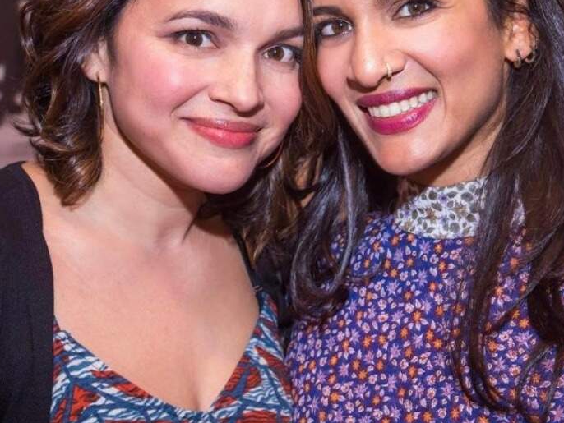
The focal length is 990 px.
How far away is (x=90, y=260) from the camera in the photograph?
165 centimetres

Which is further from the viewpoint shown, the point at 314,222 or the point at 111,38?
the point at 314,222

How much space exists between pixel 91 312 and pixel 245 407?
303 mm

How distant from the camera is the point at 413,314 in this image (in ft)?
5.46

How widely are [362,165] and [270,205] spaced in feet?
0.64

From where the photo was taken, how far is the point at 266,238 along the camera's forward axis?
1943 millimetres

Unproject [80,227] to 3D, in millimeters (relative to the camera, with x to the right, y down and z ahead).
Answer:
(-339, 27, 1668)

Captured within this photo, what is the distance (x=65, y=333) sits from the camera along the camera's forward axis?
5.08 ft

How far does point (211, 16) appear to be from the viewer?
154 cm

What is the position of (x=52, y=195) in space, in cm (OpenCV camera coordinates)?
(-39, -3, 168)

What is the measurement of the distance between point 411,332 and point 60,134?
686mm

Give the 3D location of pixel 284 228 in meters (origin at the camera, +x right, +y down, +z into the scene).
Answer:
(0.00, 0.03, 1.97)

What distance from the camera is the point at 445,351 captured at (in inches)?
62.3

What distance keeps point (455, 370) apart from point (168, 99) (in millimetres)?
620

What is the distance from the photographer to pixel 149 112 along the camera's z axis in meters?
1.59

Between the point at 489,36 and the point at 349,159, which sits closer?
the point at 489,36

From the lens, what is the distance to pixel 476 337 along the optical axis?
60.3 inches

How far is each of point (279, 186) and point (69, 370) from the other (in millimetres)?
617

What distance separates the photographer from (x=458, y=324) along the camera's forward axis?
62.4 inches

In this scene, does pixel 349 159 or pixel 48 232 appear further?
pixel 349 159

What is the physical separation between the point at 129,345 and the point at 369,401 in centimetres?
40
